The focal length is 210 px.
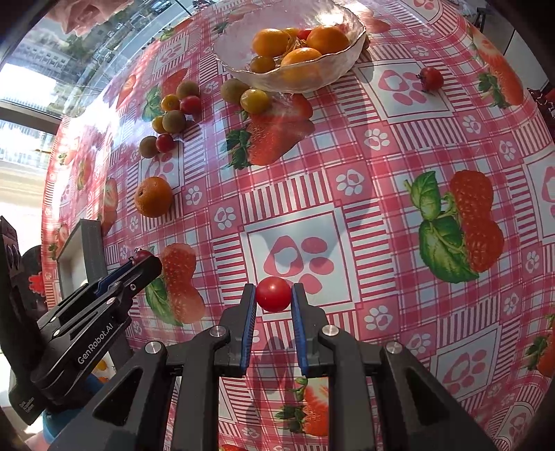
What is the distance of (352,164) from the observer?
136 mm

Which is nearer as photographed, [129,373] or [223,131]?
[129,373]

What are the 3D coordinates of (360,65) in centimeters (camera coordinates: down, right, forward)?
(-15.5, 8.0, 13.3)

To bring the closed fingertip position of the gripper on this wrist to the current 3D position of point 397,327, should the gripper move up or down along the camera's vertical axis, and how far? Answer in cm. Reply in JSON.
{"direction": "down", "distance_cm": 2.6}

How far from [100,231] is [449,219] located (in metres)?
0.395

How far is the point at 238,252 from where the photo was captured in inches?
6.36

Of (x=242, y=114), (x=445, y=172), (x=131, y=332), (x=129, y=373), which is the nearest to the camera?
(x=129, y=373)

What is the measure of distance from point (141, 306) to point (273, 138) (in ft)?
0.737

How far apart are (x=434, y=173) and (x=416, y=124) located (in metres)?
0.042

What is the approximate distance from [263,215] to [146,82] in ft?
1.078

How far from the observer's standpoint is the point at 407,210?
12.2 cm

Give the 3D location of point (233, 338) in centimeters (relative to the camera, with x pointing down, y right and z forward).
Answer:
(3.9, -1.5, 7.5)

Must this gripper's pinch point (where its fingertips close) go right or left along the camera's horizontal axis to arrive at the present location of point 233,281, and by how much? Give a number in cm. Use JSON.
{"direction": "left", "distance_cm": 3.1}

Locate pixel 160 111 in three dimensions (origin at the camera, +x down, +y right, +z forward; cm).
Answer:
(-15.9, -14.3, 21.1)

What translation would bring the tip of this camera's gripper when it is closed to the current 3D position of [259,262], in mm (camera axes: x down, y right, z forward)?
(-17, -10, 26)

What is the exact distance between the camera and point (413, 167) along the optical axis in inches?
4.75

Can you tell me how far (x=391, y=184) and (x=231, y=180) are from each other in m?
0.121

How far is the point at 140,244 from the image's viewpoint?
0.672ft

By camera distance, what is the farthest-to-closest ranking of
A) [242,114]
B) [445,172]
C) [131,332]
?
[131,332] > [242,114] > [445,172]

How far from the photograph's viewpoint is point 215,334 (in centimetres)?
7.2

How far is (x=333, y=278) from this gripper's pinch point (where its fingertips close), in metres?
0.042

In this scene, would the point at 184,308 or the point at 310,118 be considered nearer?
the point at 310,118

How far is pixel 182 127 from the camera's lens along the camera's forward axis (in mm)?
183

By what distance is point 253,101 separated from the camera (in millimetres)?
148

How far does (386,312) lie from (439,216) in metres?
0.076

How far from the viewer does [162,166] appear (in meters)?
0.199
